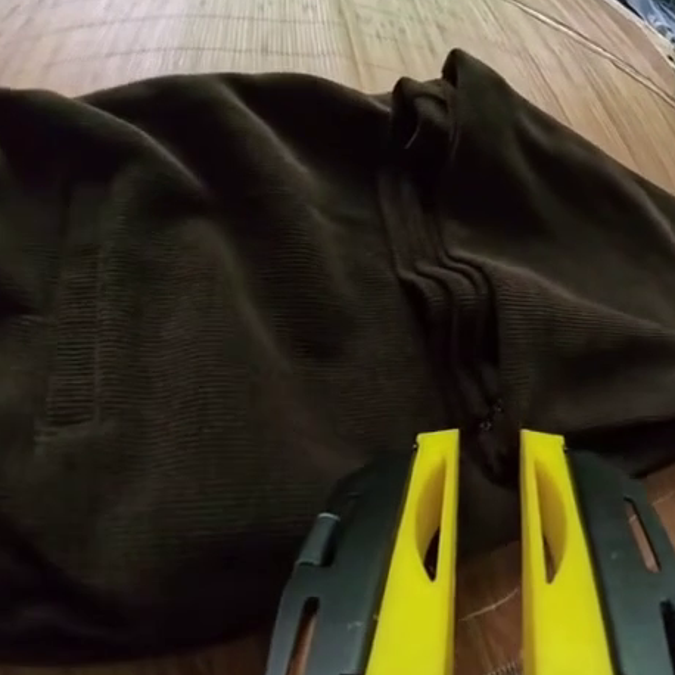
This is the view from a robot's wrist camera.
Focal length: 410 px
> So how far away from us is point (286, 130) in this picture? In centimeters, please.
22.8
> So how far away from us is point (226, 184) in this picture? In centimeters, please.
20.2
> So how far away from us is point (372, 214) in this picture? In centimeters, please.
23.4
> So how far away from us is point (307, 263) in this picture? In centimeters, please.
20.4
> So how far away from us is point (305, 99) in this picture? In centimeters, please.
23.0
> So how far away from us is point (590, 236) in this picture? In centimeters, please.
27.9
